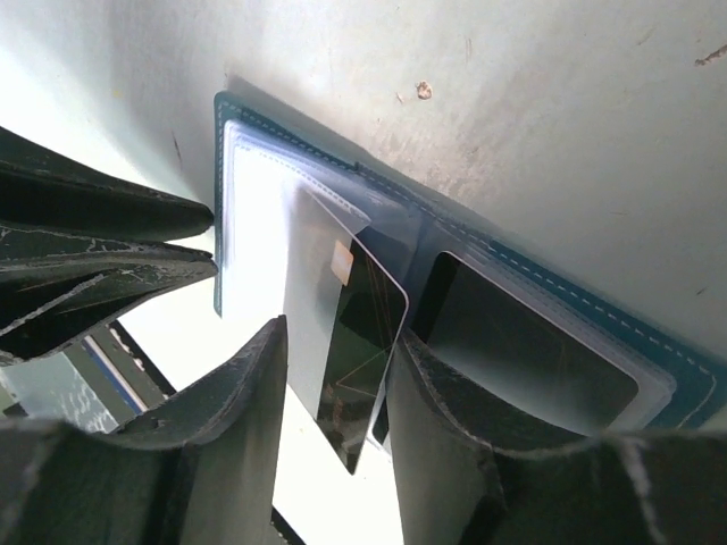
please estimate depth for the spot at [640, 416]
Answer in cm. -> 11 cm.
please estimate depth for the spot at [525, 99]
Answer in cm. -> 11 cm.
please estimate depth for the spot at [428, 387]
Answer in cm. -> 9 cm.
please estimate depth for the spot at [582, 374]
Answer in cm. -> 11 cm.
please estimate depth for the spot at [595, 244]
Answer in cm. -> 11 cm.
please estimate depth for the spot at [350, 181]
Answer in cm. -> 14 cm.
